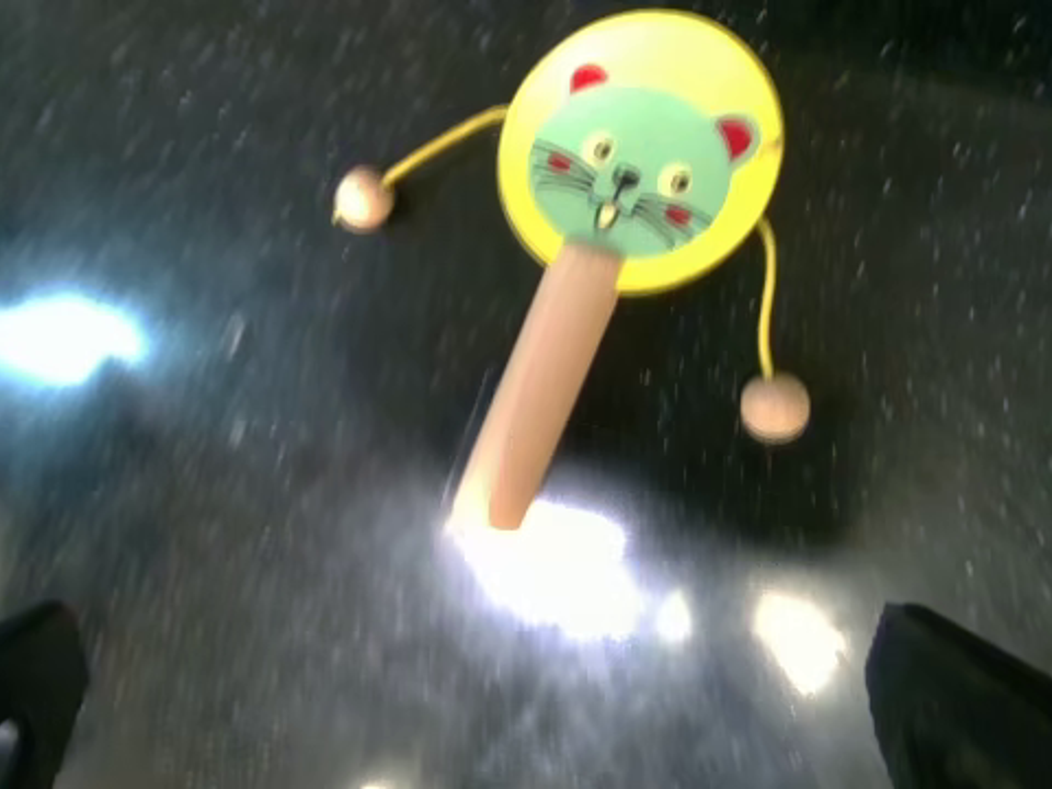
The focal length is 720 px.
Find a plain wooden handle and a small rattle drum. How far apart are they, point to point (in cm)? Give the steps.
Plain wooden handle: at (529, 417), depth ≈ 13.8 cm
Small rattle drum: at (619, 198), depth ≈ 13.1 cm
Offset in the image plane ≈ 4.3 cm
Depth offset = 13.8 - 13.1 = 0.7 cm
Distance = sqrt(offset in the image plane^2 + depth offset^2) = sqrt(4.3^2 + 0.7^2) = 4.4 cm
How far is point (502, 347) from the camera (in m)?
0.16
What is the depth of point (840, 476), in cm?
13.9
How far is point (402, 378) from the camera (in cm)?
16.5
